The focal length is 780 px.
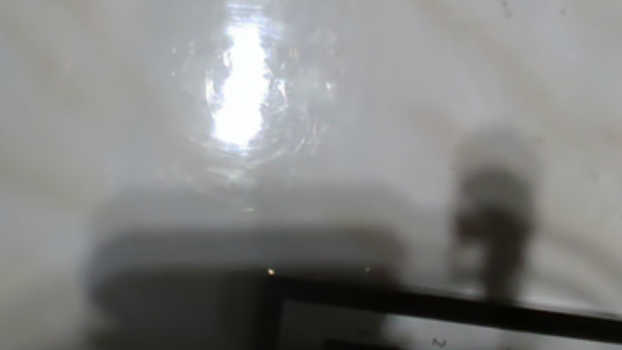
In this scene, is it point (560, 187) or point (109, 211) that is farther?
point (560, 187)

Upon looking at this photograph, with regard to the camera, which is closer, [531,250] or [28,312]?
[28,312]

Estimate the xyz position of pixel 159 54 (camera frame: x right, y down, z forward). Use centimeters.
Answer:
(-4.6, -3.7, 23.4)

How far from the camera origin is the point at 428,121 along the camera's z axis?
0.812ft

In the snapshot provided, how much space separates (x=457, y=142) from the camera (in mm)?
249

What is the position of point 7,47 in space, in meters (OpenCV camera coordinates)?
(-0.090, -0.038, 0.227)

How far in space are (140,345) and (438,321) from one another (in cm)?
9.0

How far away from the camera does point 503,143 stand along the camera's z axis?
251 mm

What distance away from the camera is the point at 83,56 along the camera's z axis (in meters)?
0.231

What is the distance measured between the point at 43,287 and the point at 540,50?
0.169m

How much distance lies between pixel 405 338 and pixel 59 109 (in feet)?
0.406

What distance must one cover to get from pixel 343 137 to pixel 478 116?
42 mm

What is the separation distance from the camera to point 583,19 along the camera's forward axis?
0.255 m

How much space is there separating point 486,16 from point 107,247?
13.6 centimetres

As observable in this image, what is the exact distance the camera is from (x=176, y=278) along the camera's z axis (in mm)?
236

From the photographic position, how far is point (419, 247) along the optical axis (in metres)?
0.247

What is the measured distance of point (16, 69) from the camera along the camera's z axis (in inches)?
8.97

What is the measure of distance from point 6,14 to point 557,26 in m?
0.168

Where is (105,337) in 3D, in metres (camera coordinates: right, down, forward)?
(-0.063, 0.050, 0.232)

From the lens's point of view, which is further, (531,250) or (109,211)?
(531,250)

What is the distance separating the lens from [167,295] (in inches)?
9.26
